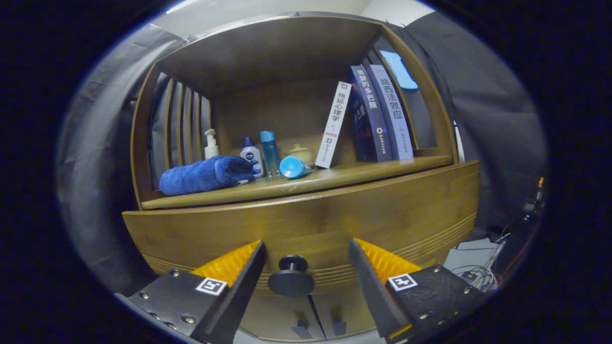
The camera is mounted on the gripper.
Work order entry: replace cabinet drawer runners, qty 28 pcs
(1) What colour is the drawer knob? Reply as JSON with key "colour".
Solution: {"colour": "black"}
(2) Guess how far the pump bottle seen at (210, 145) is from the lens.
Solution: The camera is 426 millimeters from the pump bottle seen at (210, 145).
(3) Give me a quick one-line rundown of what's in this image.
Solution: A fisheye view of a gripper in front of a wooden cabinet with a knobbed drawer, with a towel, bottles and books on the shelf above.
(4) Which one's nearer, the rolled blue towel seen at (205, 174) or the point seen at (300, 152)?
Solution: That would be the rolled blue towel.
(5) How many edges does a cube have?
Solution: 12 edges
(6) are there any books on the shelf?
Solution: Yes, on the right side.
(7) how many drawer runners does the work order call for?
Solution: The work order calls for 28 pcs.
